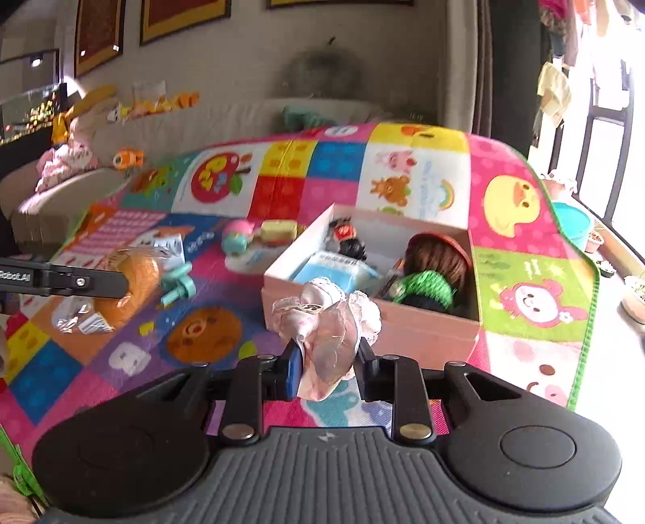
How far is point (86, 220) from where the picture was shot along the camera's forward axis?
593 mm

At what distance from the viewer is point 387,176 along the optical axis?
513 mm

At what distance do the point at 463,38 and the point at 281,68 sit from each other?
2.900 ft

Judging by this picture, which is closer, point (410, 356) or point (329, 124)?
point (410, 356)

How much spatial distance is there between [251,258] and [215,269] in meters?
0.06

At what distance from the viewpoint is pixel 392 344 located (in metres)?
0.26

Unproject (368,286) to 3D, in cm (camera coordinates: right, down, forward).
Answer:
(4.5, 1.6, 32.9)

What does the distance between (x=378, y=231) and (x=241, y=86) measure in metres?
1.31

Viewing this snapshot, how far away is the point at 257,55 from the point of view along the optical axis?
1161mm

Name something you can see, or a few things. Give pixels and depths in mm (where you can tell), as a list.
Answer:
- bun (137, 278)
- box (403, 326): 241 mm
- blue-white packet (335, 268): 321 mm

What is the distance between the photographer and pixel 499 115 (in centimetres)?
81.6

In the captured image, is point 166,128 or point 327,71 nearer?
point 327,71

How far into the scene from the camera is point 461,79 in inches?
26.73

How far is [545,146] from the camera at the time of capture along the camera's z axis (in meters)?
2.73

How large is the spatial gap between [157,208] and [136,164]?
3.338 feet

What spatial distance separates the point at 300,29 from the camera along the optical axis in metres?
1.06

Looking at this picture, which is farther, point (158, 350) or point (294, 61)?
point (294, 61)

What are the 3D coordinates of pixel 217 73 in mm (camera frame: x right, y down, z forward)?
(-577, -1036, 1243)
